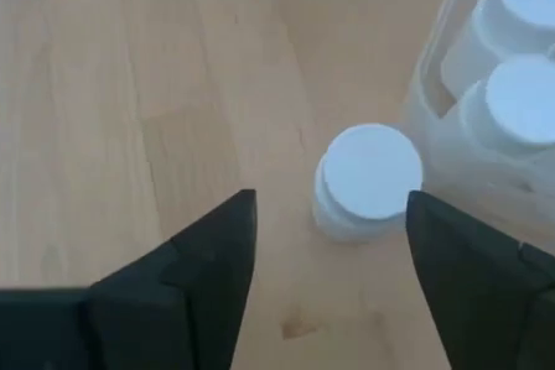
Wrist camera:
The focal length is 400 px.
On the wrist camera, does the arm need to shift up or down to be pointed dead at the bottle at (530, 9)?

Up

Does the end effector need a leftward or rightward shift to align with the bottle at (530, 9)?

Right

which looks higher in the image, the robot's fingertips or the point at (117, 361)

The robot's fingertips

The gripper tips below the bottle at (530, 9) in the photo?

Yes

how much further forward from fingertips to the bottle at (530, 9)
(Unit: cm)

Around 7.5 cm

